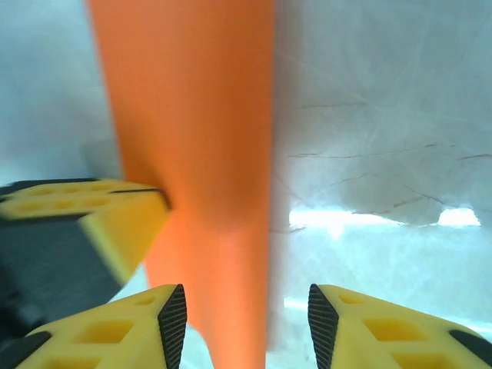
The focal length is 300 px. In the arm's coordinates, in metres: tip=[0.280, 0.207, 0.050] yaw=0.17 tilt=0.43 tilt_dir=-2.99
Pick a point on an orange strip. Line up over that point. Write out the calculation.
Orange strip: pixel (201, 115)
Spot straight below the gripper: (287, 228)
Gap right in the image ≈ -0.037 m
Gap up in the image ≈ 0.046 m
Image right, in the arm's axes = (cos(yaw), sin(yaw)) = (cos(0.17), sin(0.17)) = (0.986, 0.169)
Image up, in the arm's axes = (-sin(yaw), cos(yaw)) = (-0.169, 0.986)
Move = gap right × image right + gap up × image up = -0.037 × (0.986, 0.169) + 0.046 × (-0.169, 0.986) = (-0.044, 0.039) m
New position = tip + move = (0.280, 0.207) + (-0.044, 0.039) = (0.236, 0.246) m
Length of the move = √((-0.044)² + 0.039²) = 0.059 m
Lined up to begin with (within 0.02 m)? 0.059 ≥ 0.02, so no
